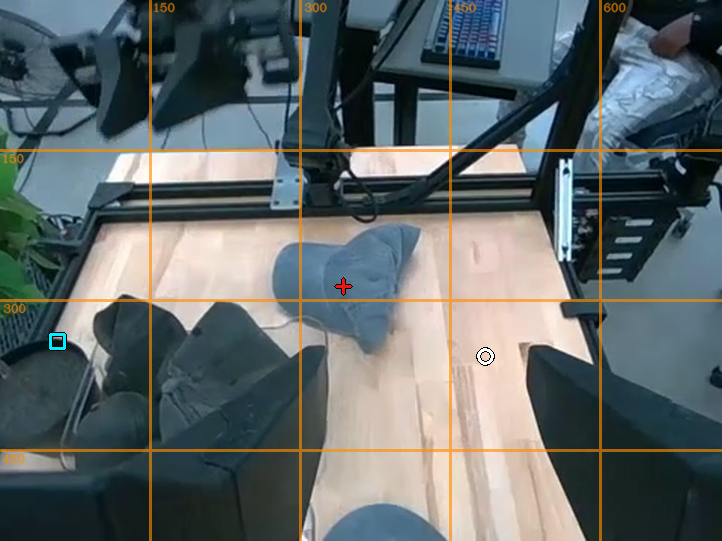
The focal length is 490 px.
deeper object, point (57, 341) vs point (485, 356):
point (485, 356)
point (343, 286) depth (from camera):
0.644 m
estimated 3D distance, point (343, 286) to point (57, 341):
0.334 m
